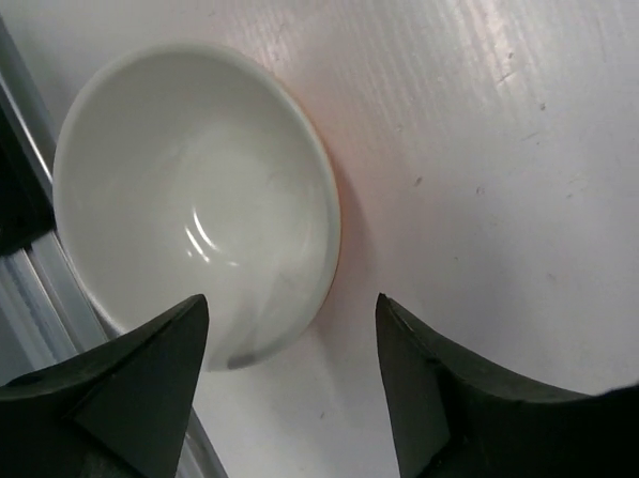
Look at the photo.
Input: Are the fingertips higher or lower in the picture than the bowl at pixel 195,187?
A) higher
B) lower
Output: B)
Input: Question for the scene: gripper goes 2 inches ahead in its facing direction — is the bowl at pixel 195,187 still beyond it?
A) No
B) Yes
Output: B)
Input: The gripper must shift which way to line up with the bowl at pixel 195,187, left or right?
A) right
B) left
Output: B)
